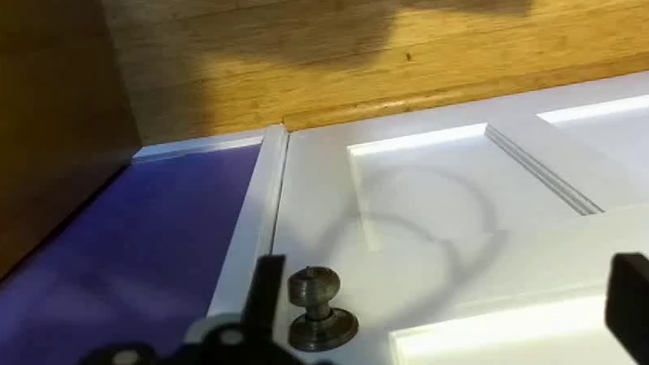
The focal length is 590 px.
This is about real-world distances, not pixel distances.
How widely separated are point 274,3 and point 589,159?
2.377 ft

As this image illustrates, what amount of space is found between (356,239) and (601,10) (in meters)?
0.974

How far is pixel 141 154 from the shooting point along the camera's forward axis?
4.281 feet

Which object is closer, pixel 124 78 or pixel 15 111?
pixel 15 111

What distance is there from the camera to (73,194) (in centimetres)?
99.5

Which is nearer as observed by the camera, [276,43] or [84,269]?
[84,269]

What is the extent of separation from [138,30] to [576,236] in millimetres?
1005

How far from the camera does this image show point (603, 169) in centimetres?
83.2

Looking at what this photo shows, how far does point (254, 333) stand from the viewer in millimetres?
122

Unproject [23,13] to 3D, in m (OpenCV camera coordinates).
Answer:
(-0.456, -0.256, 0.926)

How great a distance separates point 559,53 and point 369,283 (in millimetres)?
980

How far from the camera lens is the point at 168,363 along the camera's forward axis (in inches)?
4.58

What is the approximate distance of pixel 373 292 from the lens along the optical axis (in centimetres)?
59.8

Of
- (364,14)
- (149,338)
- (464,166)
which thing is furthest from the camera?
(364,14)

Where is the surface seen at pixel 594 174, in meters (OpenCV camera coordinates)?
(0.376, -0.011, 0.823)

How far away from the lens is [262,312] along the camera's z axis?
128mm

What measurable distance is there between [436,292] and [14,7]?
2.455 feet

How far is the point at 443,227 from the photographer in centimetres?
74.6

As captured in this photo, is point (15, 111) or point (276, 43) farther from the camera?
point (276, 43)

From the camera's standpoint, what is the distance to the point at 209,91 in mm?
1330

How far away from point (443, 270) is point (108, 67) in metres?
0.903

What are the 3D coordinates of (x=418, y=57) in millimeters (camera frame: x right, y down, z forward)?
(209, -277, 1327)

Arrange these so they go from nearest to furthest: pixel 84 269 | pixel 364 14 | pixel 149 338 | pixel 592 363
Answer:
pixel 592 363 < pixel 149 338 < pixel 84 269 < pixel 364 14
